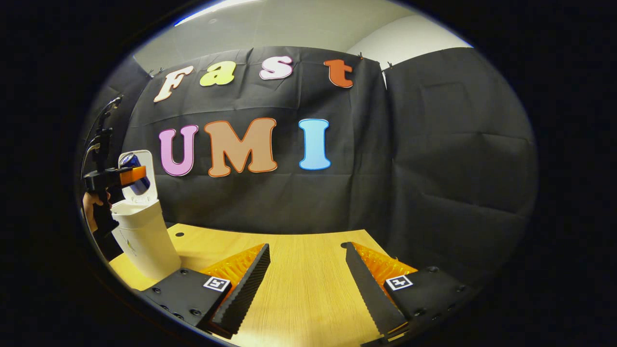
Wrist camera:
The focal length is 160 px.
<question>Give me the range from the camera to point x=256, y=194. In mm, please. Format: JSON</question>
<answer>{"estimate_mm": 769}</answer>
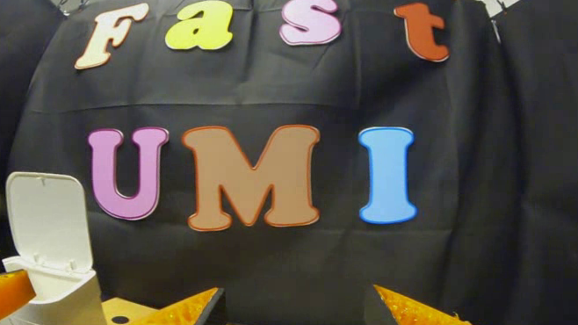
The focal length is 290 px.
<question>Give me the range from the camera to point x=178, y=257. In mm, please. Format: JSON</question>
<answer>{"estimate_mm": 745}</answer>
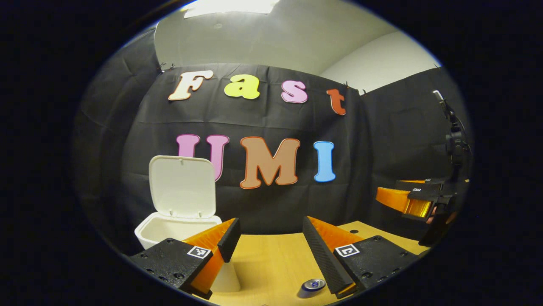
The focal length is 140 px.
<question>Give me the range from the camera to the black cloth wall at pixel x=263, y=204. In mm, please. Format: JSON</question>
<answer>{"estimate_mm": 695}</answer>
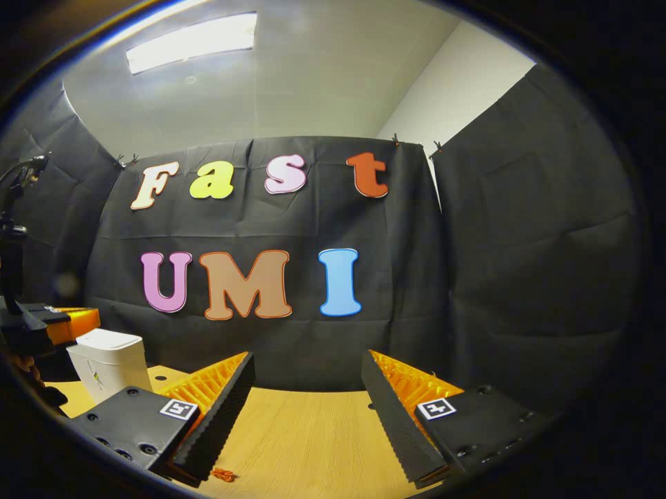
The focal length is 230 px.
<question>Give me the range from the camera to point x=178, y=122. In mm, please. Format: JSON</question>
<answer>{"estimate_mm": 1667}</answer>
